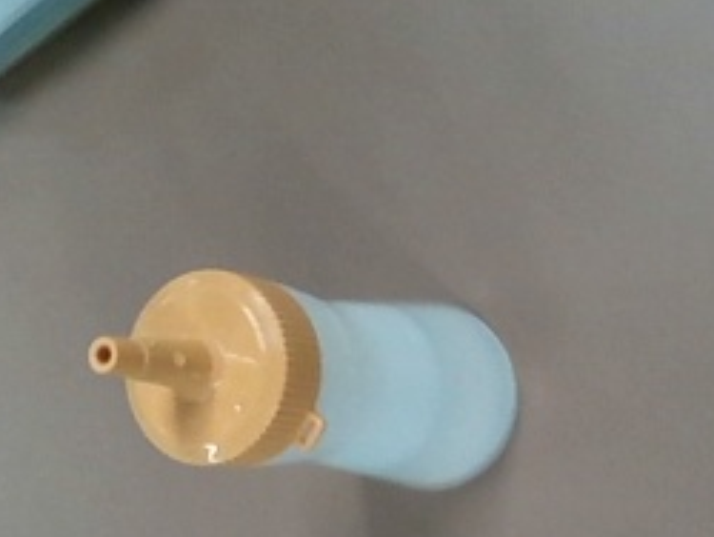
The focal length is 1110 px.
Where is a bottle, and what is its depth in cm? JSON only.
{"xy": [244, 367], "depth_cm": 28.7}
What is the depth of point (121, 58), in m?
0.52
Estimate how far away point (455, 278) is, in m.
0.43
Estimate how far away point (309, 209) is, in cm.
46.5
